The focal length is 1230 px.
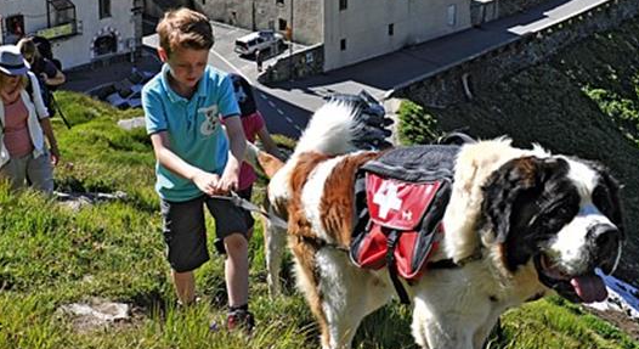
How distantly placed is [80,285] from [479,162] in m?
3.48

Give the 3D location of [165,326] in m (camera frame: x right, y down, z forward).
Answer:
(-0.94, 0.92, 7.51)

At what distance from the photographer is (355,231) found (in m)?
7.44

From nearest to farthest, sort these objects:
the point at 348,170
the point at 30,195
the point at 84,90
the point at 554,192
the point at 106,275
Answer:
1. the point at 554,192
2. the point at 348,170
3. the point at 106,275
4. the point at 30,195
5. the point at 84,90

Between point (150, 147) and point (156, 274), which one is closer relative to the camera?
point (156, 274)

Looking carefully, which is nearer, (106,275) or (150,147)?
(106,275)

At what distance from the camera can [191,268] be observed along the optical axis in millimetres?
8733

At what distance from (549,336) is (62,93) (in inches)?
1041

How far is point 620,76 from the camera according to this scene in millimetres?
59786

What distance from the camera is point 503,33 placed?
6098 centimetres

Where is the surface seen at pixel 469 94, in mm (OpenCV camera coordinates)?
(6608, -3543, 54390)

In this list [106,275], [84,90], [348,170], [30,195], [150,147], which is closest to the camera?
[348,170]

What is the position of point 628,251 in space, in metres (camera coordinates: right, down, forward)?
(9.29, 2.29, 37.52)

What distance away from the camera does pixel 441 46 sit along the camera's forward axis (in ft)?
197

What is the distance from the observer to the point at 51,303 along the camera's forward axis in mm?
8272

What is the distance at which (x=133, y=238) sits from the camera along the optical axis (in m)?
10.7

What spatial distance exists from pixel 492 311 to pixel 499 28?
56.3m

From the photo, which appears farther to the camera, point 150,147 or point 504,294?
point 150,147

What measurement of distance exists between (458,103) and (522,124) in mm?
2885

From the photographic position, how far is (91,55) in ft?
175

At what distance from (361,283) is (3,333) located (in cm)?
241

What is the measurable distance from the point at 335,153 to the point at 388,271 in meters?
1.41

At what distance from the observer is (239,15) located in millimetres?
60836
